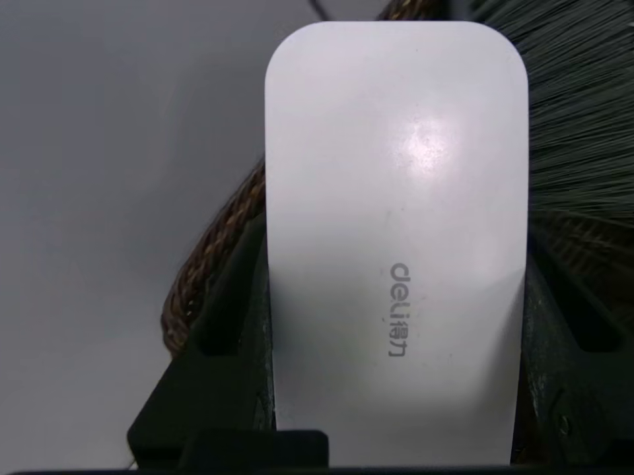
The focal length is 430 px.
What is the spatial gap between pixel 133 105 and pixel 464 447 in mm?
324

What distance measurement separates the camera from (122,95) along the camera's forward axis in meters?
0.34

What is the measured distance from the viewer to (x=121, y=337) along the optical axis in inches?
11.99

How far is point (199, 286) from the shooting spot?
0.749 ft

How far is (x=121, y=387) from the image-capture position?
304 mm

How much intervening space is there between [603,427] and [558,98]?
0.13m

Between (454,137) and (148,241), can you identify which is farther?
(148,241)

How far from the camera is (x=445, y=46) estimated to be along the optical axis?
0.10 m

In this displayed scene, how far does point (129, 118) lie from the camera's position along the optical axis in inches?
13.05

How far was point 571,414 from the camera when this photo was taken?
77 millimetres

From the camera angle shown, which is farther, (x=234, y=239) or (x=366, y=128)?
(x=234, y=239)

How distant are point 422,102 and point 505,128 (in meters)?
0.02

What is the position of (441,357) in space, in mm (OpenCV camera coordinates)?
(32, 31, 107)

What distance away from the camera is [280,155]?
108mm

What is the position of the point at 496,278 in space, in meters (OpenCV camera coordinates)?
(0.045, 0.010, 0.103)

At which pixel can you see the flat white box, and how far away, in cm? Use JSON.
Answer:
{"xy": [395, 237], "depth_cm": 10.6}

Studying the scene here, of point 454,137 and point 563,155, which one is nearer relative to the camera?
point 454,137

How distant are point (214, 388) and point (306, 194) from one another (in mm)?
51
